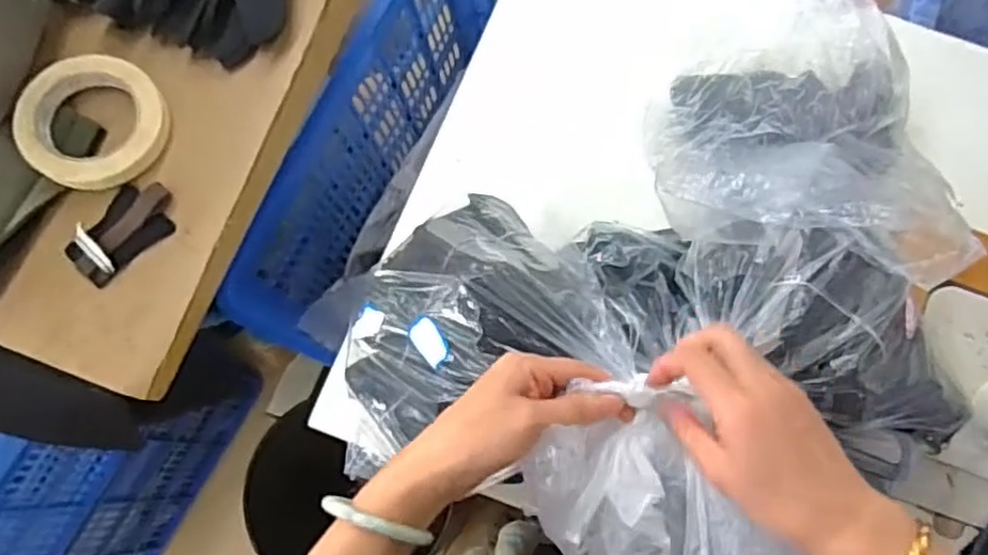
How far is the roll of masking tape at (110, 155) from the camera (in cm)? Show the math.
Opposite edges: (10, 123), (171, 123)
True size ≈ 13.4 cm
Size in the image = 171 - 10 = 161 px
Focal length ≈ 700 px
Distance from the camera = focal length * true size / size in the image = 700 * 13.4 / 161 = 58.3 cm
